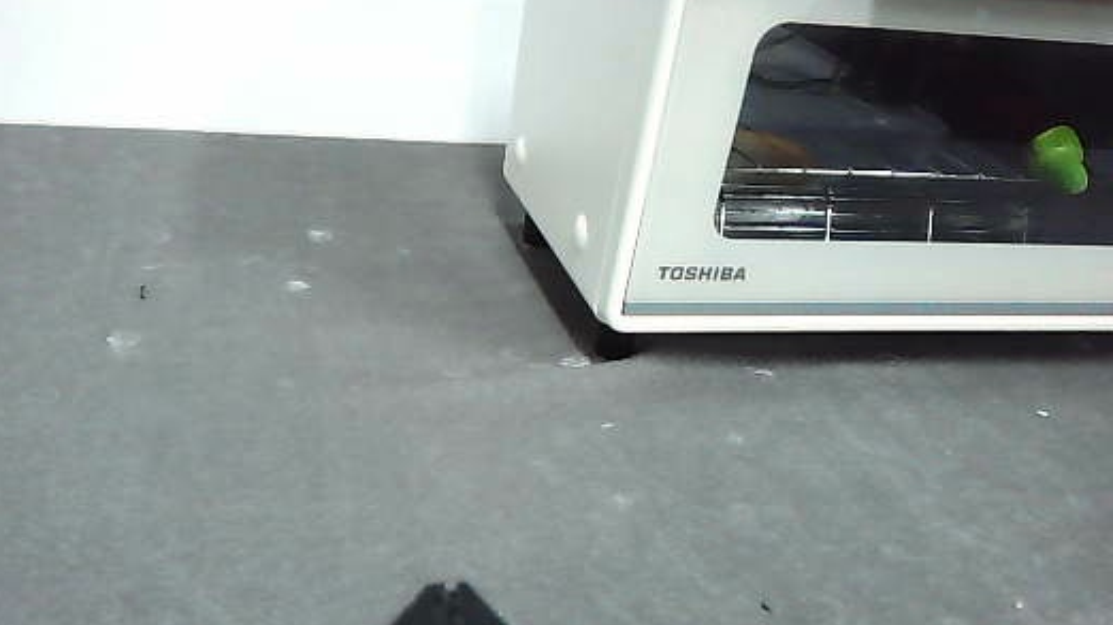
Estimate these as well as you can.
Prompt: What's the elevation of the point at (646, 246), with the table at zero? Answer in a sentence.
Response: Measured up from the table, the point at (646, 246) is at 0.066 m.

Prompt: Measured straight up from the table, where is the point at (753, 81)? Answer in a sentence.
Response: Relative to the table, the height of the point at (753, 81) is 0.136 m.

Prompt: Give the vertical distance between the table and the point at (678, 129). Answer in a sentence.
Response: Relative to the table, the height of the point at (678, 129) is 0.116 m.

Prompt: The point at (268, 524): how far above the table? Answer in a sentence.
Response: The point at (268, 524) is 0.000 m above the table.

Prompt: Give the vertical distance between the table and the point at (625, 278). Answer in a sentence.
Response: Measured up from the table, the point at (625, 278) is at 0.051 m.

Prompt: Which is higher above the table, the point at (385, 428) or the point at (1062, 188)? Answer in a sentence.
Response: Of the point at (385, 428) and the point at (1062, 188), the point at (1062, 188) is higher.

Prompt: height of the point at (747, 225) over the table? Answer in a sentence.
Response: Relative to the table, the height of the point at (747, 225) is 0.076 m.

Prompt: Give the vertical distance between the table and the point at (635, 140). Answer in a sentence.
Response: Relative to the table, the height of the point at (635, 140) is 0.109 m.

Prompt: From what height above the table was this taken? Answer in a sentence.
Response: The camera is 0.214 m above the table.

